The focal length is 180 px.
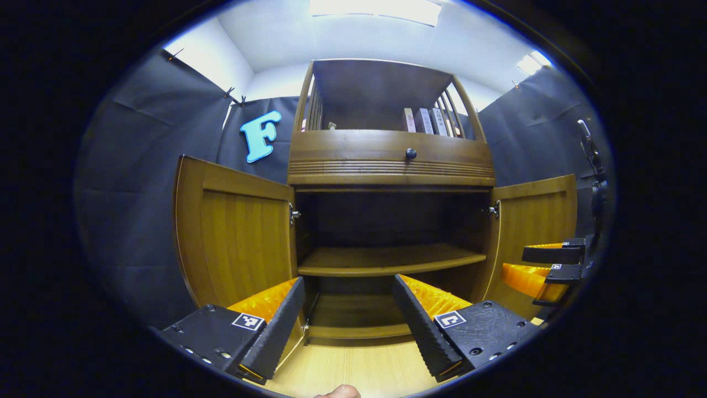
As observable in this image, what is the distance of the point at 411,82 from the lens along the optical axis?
21.78 inches

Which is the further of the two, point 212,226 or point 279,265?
point 279,265

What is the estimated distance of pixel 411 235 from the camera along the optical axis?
0.69 metres

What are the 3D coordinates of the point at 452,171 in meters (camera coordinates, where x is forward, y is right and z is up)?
(0.364, 0.236, 0.081)

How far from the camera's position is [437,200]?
69.6cm

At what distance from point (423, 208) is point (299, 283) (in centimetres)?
66.4

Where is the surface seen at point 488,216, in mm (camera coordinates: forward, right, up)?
(370, 367, -46)

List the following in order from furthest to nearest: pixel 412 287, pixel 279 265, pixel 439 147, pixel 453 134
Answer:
pixel 453 134, pixel 439 147, pixel 279 265, pixel 412 287

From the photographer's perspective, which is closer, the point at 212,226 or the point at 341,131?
the point at 212,226

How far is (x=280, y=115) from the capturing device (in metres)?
0.85

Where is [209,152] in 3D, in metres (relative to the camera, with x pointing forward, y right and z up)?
(0.660, -0.734, 0.287)

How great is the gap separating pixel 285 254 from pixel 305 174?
0.635 feet

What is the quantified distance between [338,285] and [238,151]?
943mm

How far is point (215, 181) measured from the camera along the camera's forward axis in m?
0.15

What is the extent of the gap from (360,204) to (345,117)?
507mm

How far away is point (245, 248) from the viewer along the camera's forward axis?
204mm

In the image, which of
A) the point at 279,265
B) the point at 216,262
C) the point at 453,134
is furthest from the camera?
the point at 453,134

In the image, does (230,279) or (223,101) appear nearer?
(230,279)

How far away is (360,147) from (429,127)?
1.396 feet

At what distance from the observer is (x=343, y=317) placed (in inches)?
19.78

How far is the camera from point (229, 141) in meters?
0.80

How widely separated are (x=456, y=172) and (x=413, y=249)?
0.31 m

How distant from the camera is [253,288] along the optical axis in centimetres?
20.3
